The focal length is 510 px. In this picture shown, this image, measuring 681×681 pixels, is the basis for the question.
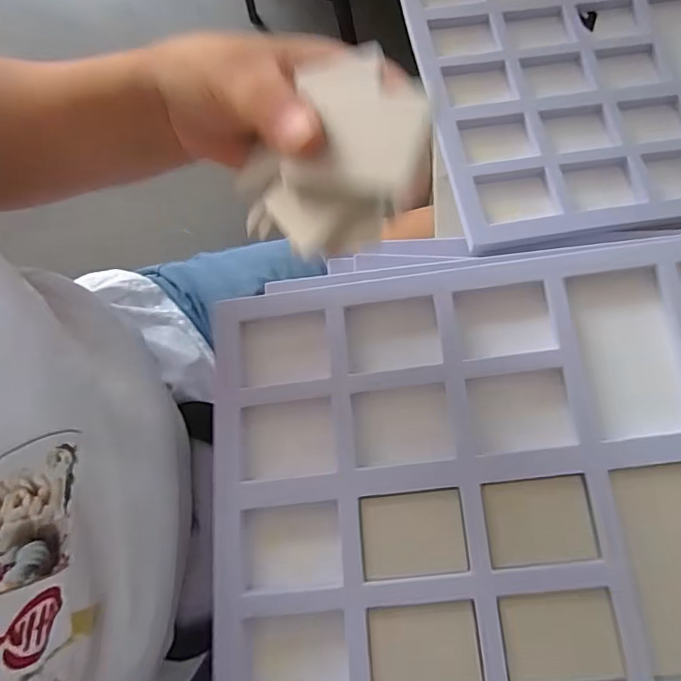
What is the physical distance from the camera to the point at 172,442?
0.334 m

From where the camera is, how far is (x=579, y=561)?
0.263 metres

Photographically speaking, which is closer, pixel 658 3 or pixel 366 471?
pixel 366 471

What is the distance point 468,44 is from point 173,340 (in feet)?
1.070

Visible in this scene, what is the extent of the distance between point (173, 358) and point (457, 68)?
0.304 metres

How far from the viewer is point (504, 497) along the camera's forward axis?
0.278 metres

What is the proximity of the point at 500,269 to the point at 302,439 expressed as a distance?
5.85 inches

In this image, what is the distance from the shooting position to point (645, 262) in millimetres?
274

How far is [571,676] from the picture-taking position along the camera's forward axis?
0.860ft

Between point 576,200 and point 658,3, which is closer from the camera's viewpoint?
point 576,200

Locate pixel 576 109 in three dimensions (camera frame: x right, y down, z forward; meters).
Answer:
(0.185, -0.180, 0.354)

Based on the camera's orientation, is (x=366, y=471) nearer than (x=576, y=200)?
Yes

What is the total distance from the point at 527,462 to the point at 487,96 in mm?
265

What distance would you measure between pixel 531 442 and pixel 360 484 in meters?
0.094

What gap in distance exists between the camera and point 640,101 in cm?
35.2

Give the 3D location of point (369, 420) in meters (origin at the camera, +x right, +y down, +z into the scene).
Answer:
(0.019, 0.041, 0.298)

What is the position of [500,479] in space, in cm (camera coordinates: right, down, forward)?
(8.6, 7.0, 27.7)

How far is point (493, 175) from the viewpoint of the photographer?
340 mm

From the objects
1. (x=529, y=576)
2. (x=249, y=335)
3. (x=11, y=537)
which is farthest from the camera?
(x=249, y=335)

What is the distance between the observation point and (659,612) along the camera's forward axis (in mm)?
253

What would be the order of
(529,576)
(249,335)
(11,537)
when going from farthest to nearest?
(249,335), (529,576), (11,537)

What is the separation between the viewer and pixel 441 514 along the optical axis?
0.284 meters

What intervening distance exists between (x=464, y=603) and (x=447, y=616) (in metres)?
0.013
